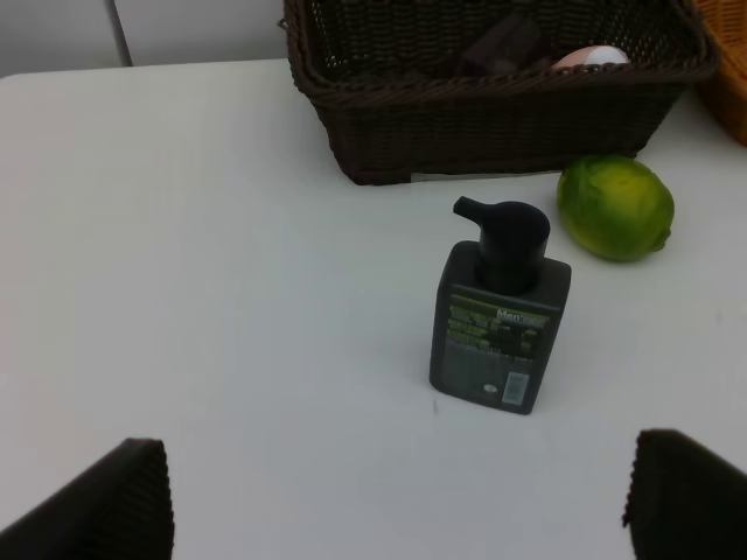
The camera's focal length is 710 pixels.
**Question:** Is the dark bottle still farther away than 10 centimetres along the line the tool tip is pointing? True or false?
**Answer:** True

**Question:** How far forward is the lime, measured from the fingertips along where the gripper points? Use centimetres. Answer in a sentence.
**Answer:** To be level with the lime, the gripper must still advance 34.1 centimetres.

**Question:** I'm aiming for the lime: left or right from here? Answer in a sentence.
**Answer:** The lateral correction needed for the lime is to the right.

**Question:** How far does the dark bottle sit to either side of the jaws? Use centimetres. Answer in a sentence.
**Answer:** Compared with the fingertips, the dark bottle sits off to the side by 5.7 centimetres right.

